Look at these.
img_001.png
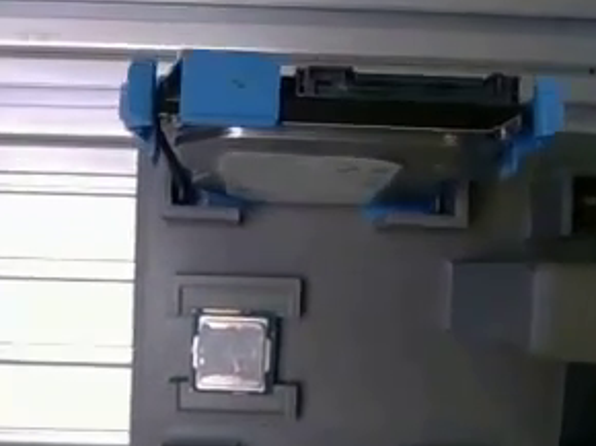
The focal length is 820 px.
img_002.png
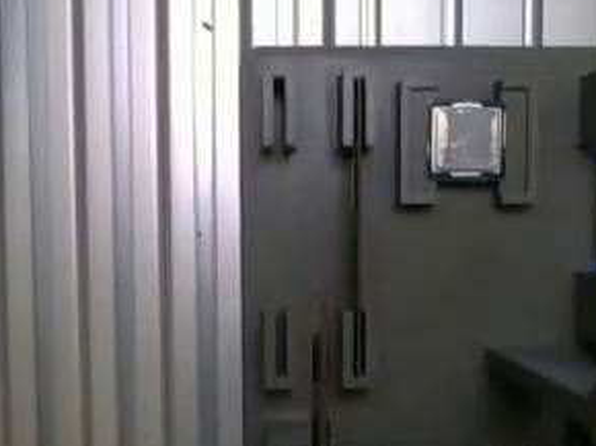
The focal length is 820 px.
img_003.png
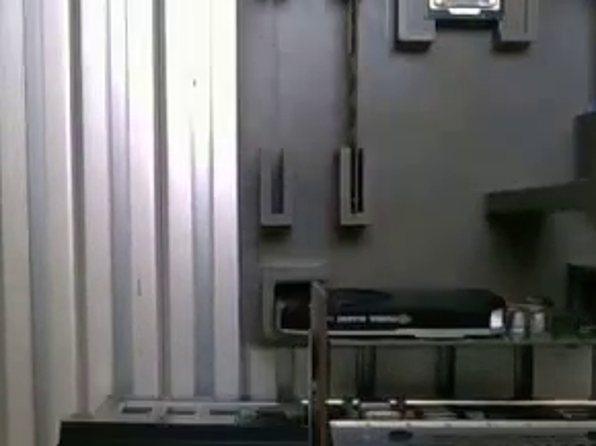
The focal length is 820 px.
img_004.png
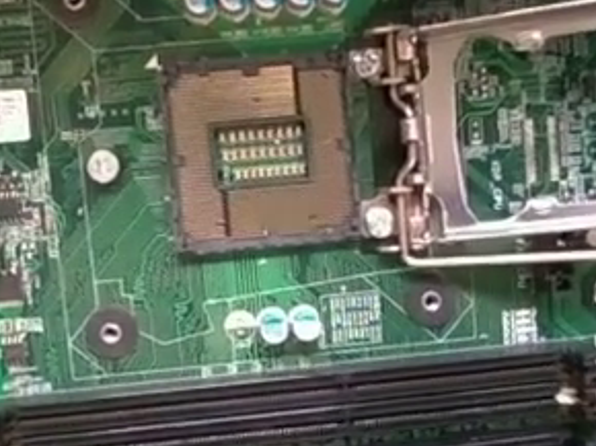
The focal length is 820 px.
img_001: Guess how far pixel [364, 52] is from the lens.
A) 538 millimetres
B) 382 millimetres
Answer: B)
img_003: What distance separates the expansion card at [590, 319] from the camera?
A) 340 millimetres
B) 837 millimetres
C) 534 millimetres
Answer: A)
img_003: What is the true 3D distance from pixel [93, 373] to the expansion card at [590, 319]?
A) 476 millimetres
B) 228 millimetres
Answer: B)
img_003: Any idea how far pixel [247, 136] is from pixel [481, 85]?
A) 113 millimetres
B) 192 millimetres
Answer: A)
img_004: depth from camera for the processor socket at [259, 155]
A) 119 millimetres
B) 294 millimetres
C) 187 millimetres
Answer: C)
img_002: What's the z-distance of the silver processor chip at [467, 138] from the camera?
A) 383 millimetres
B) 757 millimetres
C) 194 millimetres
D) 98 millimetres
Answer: A)
